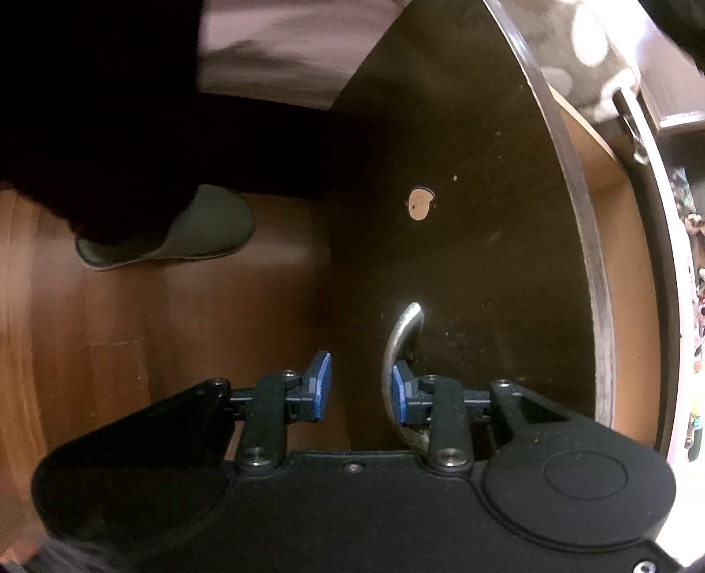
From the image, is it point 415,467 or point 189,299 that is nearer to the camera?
point 415,467

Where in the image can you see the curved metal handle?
(391, 347)

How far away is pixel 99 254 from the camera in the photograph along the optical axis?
333mm

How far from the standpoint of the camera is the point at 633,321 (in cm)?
29.2

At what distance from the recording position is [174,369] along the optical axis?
38.3cm

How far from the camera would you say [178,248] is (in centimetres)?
38.0

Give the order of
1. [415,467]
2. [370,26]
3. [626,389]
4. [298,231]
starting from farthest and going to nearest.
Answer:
[298,231] → [626,389] → [370,26] → [415,467]

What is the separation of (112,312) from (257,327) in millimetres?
215

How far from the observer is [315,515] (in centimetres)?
4.2

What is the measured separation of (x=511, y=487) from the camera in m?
0.045

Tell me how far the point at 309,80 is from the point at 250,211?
240 mm

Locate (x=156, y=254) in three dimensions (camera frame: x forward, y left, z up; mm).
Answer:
(361, 253, 42)

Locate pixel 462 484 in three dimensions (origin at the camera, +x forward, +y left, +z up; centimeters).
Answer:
(4.9, -1.9, -3.5)

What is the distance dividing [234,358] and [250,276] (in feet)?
0.394

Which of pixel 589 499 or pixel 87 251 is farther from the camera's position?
pixel 87 251

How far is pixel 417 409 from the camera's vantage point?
3.74 inches

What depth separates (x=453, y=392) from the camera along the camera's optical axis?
0.092m

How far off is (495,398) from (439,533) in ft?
0.178
